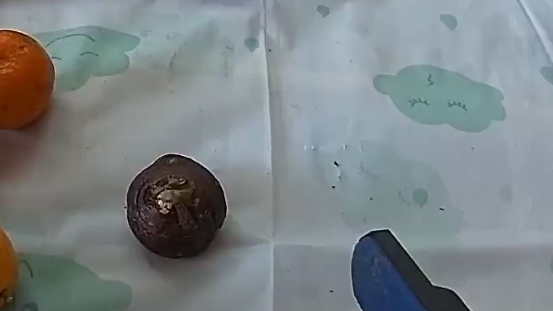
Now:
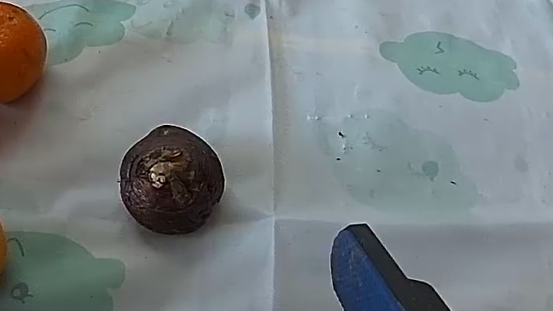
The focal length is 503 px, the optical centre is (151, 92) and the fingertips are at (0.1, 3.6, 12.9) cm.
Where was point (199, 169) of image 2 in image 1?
[203, 196]
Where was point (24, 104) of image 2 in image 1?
[32, 131]
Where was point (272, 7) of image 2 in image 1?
[270, 41]
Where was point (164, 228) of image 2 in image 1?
[169, 252]
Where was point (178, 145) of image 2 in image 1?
[183, 174]
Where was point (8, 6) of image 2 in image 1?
[18, 35]
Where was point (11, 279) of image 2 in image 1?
[21, 299]
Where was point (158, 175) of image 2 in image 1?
[165, 202]
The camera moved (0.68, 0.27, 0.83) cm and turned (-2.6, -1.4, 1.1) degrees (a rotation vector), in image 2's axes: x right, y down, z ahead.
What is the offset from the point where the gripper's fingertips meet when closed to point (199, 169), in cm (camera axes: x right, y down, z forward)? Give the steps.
Match in image 1: (203, 196)
Lens distortion: small
With the camera's turn undone = (203, 196) rotated by (2.6, 1.4, -1.1) degrees = (217, 172)
Disparity in x = 217 - 199 = 18 px
Pixels from centre = 217 - 151 = 66 px
Depth = (focal length * move right - pixels from centre * move ahead) / disparity = (503 * 0.68 - 66 * 0.83) / 18 = (342.04 - 54.78) / 18 = 287.26 / 18 = 16.0 cm
Right of the camera = (x - centre x) * depth / focal length = (199 - 151) * 16.0 / 503 = 1.5 cm
Down from the camera = (y - centre y) * depth / focal length = (169 - 92) * 16.0 / 503 = 2.4 cm
Offset = (right, down, depth) - fingertips = (1.5, 2.4, 16.0) - (0.1, 3.6, 12.9) = (1.4, -1.2, 3.1) cm
Would the fingertips close on that exact spot? no
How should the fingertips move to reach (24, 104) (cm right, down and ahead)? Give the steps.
Match in image 1: (32, 131)
Lens distortion: small
With the camera's turn undone = (32, 131) rotated by (2.6, 1.4, -1.1) degrees = (46, 110)
Disparity in x = 46 - 24 = 22 px
Pixels from centre = 46 - 151 = -105 px
Depth = (focal length * move right - pixels from centre * move ahead) / disparity = (503 * 0.68 - (-105) * 0.83) / 22 = (342.04 - (-87.15)) / 22 = 429.19 / 22 = 19.5 cm
Right of the camera ≈ -5.1 cm
Down from the camera ≈ 0.5 cm
Offset = (right, down, depth) - fingertips = (-5.1, 0.5, 19.5) - (0.1, 3.6, 12.9) = (-5.2, -3.1, 6.6) cm
Would the fingertips close on that exact spot? no
